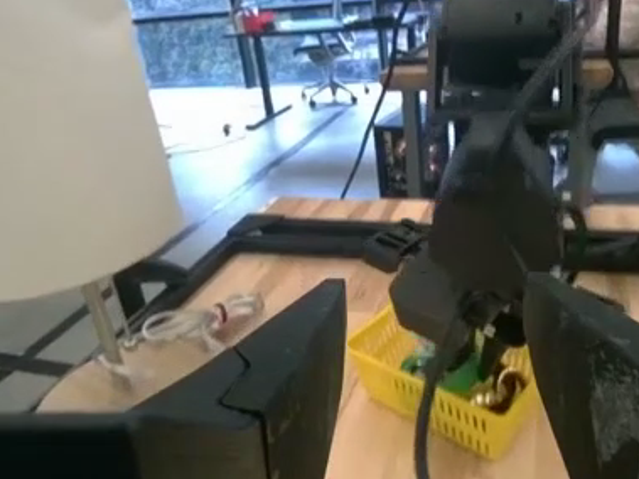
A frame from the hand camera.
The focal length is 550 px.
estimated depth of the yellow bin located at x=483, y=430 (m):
0.386
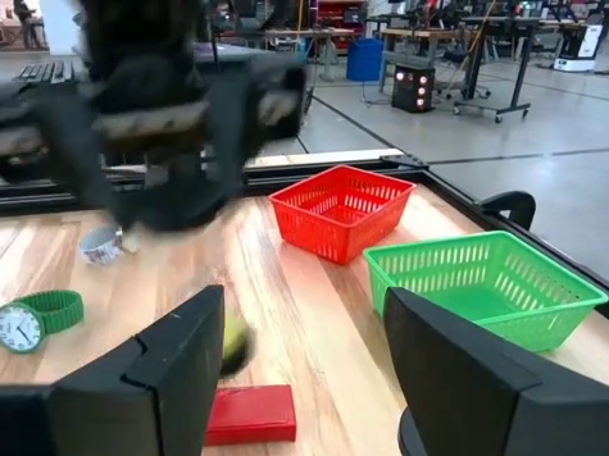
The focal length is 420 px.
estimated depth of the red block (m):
0.269
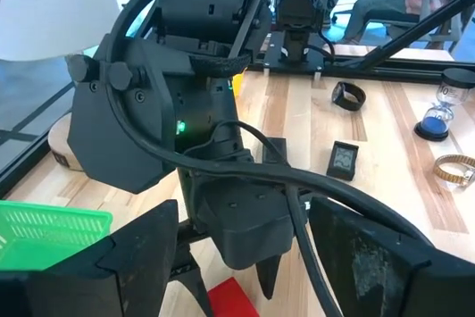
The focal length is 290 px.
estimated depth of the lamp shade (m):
0.294
